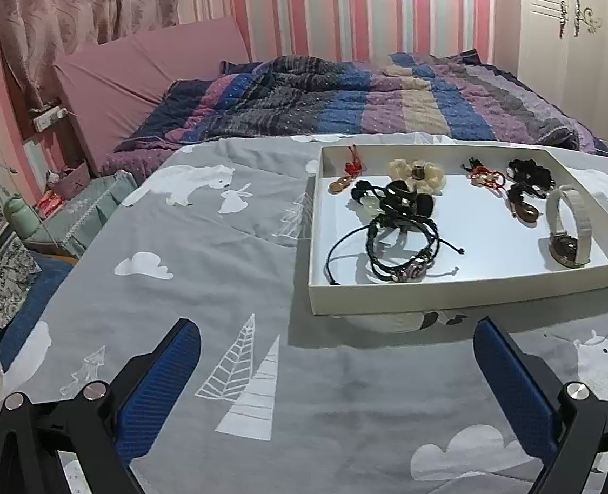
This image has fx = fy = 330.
- Estimate the camera's range to the striped quilt at (362,99).
- 138.9cm
- What's the distance between the point at (523,211) and the cream scrunchie at (416,171)?
- 13.7cm
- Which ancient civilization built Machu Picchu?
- The Inca
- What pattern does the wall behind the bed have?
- Vertical stripes
- Which one is closer to the lens, the shallow white tray at (465,297) or the surface at (345,86), in this image?
- The shallow white tray at (465,297)
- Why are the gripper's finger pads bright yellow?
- They aren't yellow; they're blue.
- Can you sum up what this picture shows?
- A gripper's two fingers reach over a bed with a gray printed sheet, where a shallow white box holds bracelets, hair ties and a watch-like item, with a rumpled quilt behind it.
